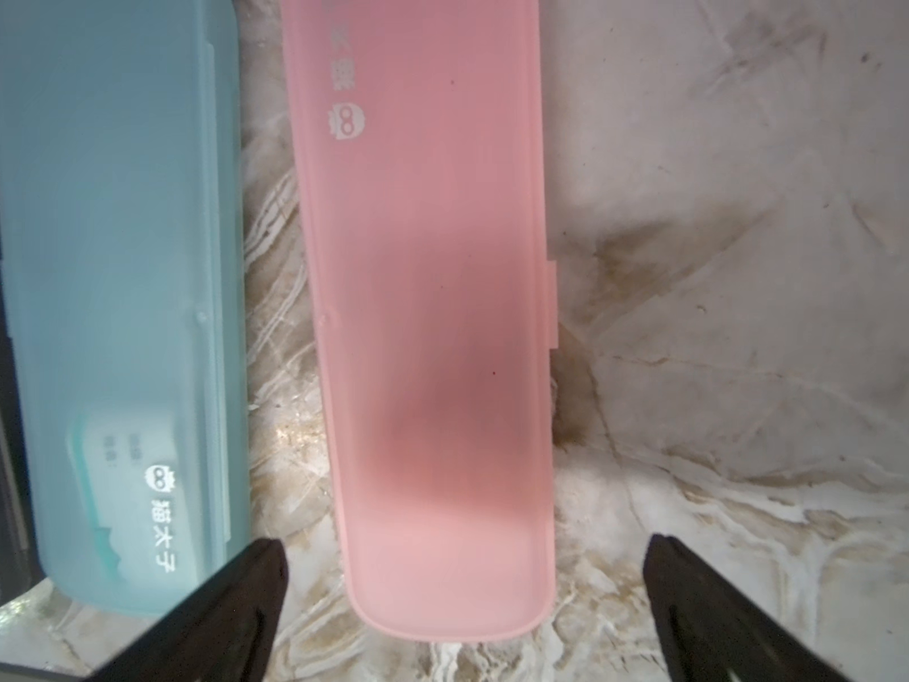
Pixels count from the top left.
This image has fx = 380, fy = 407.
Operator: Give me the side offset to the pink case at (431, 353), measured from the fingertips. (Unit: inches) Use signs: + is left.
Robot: 0.5
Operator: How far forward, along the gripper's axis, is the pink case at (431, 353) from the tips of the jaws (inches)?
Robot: 1.6
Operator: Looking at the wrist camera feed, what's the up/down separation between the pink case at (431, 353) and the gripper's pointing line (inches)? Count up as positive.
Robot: 1.3
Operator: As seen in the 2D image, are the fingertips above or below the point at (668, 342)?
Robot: below
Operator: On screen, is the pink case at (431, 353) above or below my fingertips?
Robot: above
